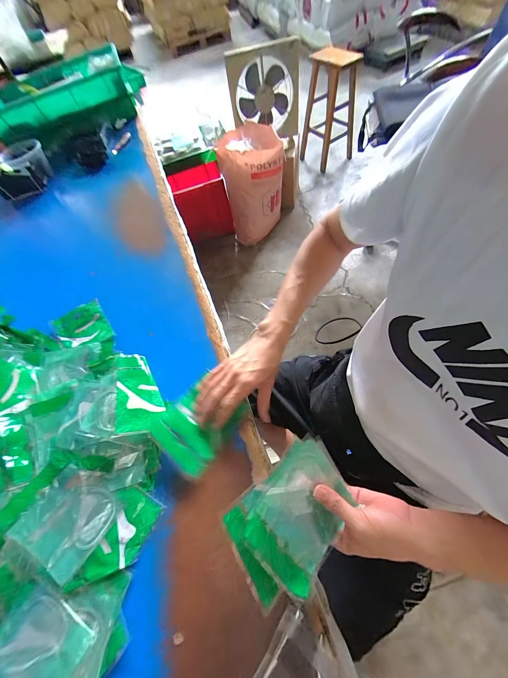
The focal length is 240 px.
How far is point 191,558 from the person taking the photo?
0.315m

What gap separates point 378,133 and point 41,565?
1596mm

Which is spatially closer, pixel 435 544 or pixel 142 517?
pixel 435 544

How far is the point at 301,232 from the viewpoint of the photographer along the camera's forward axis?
1664mm

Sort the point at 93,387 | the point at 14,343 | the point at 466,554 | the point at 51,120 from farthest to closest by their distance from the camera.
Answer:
1. the point at 51,120
2. the point at 14,343
3. the point at 93,387
4. the point at 466,554

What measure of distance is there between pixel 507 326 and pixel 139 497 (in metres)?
0.465

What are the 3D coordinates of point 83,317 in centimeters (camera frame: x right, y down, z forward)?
(-37.6, -4.7, 53.5)

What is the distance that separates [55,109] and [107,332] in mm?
1171

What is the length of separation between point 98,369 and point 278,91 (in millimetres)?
1591

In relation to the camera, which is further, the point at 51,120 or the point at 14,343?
the point at 51,120

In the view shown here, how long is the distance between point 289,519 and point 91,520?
0.273 metres

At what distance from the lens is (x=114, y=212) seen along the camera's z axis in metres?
1.068

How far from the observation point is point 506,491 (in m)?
0.248

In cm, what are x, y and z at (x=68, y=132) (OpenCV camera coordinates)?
(-78.1, -87.0, 102.3)

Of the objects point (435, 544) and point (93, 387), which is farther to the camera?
point (93, 387)

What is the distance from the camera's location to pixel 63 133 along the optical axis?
1029 mm

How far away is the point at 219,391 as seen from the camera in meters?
0.367

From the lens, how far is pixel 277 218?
1524mm

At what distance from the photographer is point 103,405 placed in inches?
15.26

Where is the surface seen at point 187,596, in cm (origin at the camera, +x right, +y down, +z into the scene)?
(-8.2, 31.6, 29.7)

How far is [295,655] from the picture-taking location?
256 millimetres

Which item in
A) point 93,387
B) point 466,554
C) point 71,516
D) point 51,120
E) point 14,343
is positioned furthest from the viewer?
point 51,120

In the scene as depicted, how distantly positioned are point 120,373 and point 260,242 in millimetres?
1363
